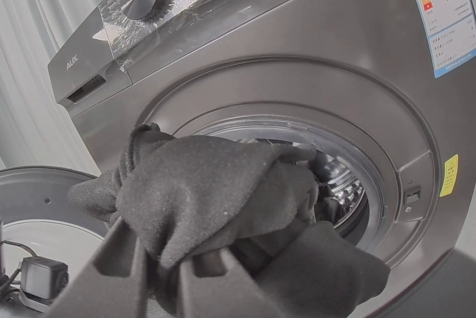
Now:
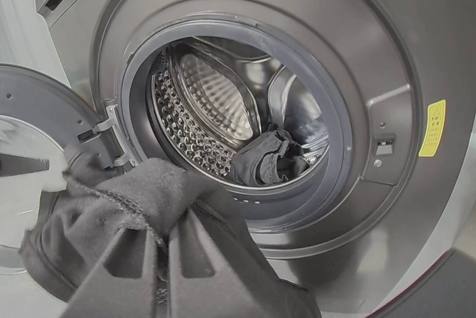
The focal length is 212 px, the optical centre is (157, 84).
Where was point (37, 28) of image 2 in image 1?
[39, 94]
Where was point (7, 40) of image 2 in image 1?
[6, 105]
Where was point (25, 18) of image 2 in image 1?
[25, 86]
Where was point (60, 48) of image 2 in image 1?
[87, 138]
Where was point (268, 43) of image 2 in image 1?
[316, 140]
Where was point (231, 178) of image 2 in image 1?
hidden
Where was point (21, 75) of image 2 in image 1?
[57, 179]
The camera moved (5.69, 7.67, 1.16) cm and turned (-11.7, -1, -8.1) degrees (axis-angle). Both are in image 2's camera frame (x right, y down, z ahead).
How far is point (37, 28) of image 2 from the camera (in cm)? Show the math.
Match in image 1: (39, 94)
Lens distortion: too large to triangulate
Depth ~ 146.8 cm
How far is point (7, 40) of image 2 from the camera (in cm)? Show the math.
Match in image 1: (6, 105)
Lens distortion: too large to triangulate
Depth ~ 207.2 cm
